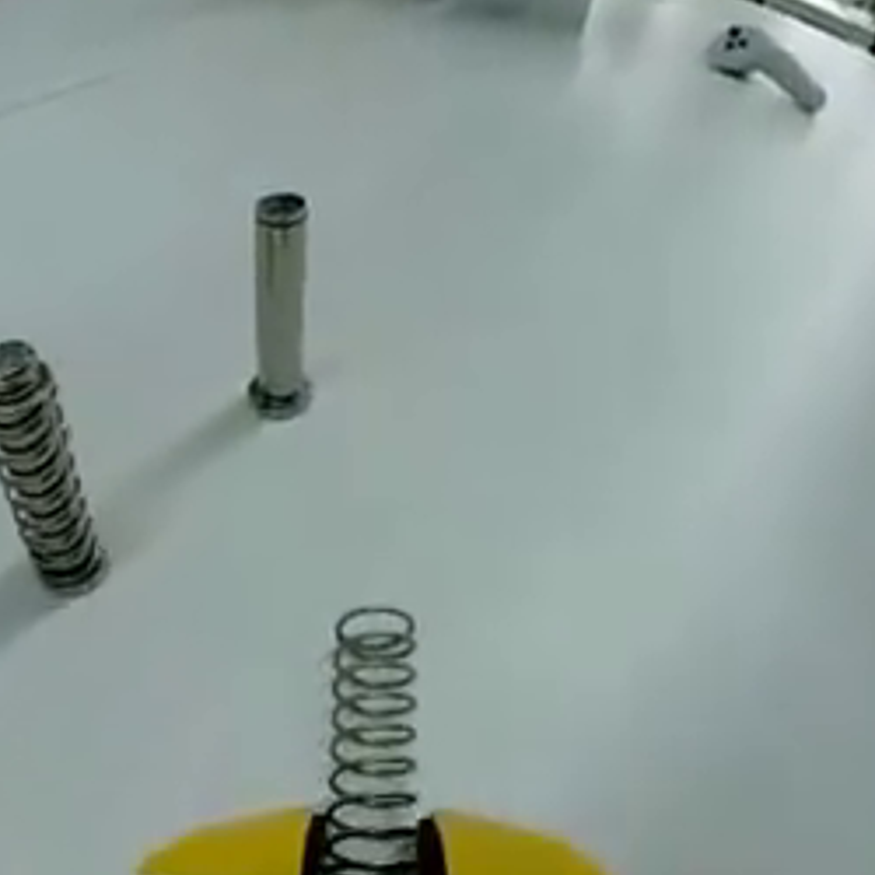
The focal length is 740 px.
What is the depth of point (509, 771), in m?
0.13
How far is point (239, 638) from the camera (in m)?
0.15
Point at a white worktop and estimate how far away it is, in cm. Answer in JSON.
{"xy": [754, 516], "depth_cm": 18.5}
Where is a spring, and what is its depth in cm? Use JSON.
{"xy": [376, 733], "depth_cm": 13.7}
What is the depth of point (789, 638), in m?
0.16
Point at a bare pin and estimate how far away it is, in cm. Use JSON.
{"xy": [281, 306], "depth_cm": 17.1}
